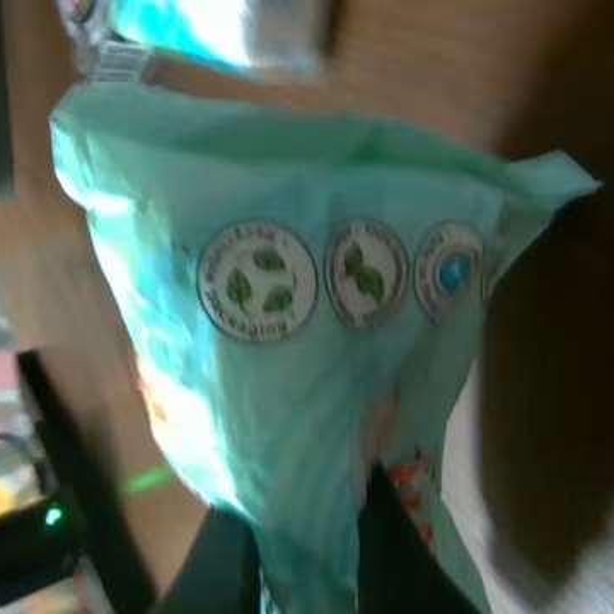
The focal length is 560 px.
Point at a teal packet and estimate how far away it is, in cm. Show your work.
Location: (309, 237)
Opposite edges: (264, 572), (329, 116)
Apparent span = sqrt((329 - 264)^2 + (572 - 116)^2) = 461 px
Real span: about 5.9 cm
Depth = focal length * real span / apparent span = 560 * 5.9 / 461 = 7.2 cm
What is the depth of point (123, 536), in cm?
39.7
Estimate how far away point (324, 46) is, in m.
0.136
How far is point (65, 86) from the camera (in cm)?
30.3
